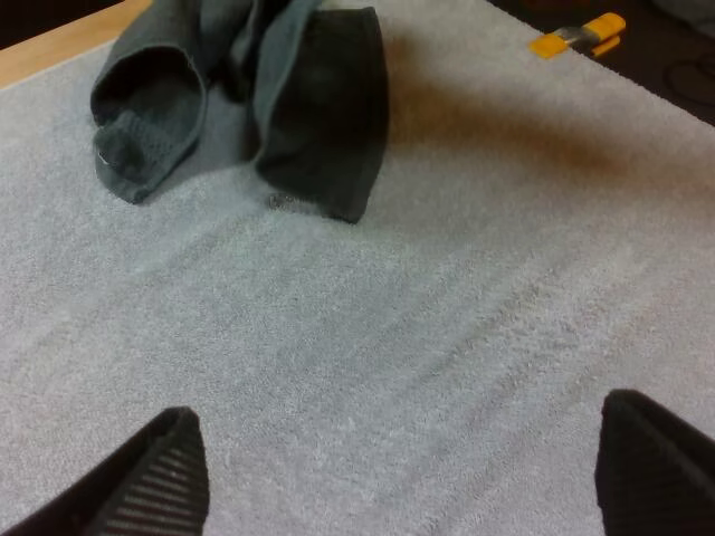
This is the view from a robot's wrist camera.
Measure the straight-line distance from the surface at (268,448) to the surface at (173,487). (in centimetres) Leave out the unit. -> 32.2
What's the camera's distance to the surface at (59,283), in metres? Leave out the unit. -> 0.456
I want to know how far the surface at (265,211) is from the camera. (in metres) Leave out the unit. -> 0.508
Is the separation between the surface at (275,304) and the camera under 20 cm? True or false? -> False.
